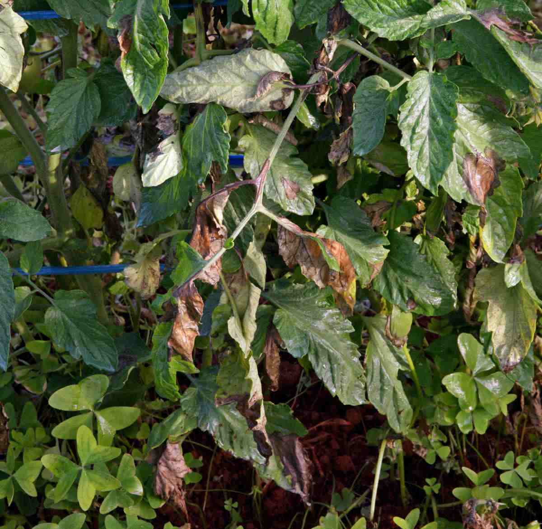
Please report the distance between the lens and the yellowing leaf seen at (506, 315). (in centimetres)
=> 70.1cm from the camera.
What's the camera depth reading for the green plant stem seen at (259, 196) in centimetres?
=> Depth: 59.1cm.
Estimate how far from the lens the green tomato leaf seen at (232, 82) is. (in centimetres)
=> 59.4cm, roughly.
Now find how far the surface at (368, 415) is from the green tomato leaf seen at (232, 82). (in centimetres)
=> About 39.0cm.
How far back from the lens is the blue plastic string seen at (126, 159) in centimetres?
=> I'd say 80.2cm.
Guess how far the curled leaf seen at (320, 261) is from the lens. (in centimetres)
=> Roughly 61.7cm from the viewpoint.
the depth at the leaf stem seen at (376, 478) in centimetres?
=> Roughly 76.7cm from the viewpoint.
